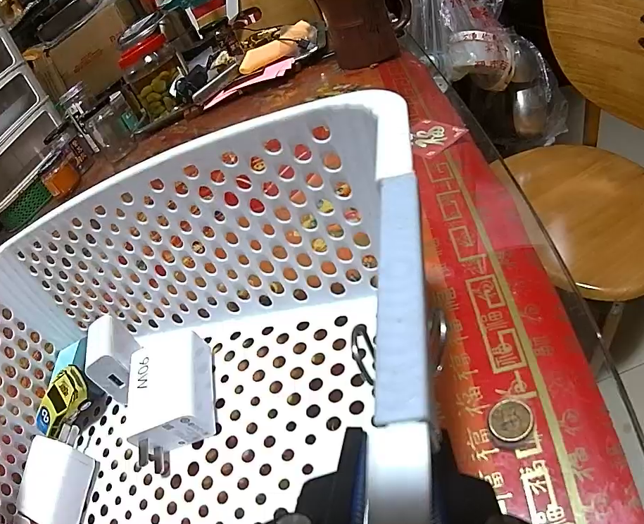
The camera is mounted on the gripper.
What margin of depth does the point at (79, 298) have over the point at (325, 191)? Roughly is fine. 74 mm
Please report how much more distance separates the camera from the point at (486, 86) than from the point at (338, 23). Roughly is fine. 275 mm
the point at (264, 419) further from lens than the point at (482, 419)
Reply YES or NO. YES
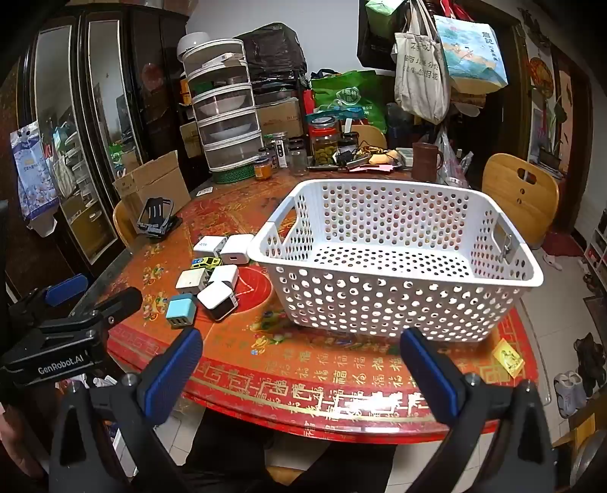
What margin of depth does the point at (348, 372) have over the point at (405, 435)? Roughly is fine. 69 mm
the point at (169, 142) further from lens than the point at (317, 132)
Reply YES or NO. YES
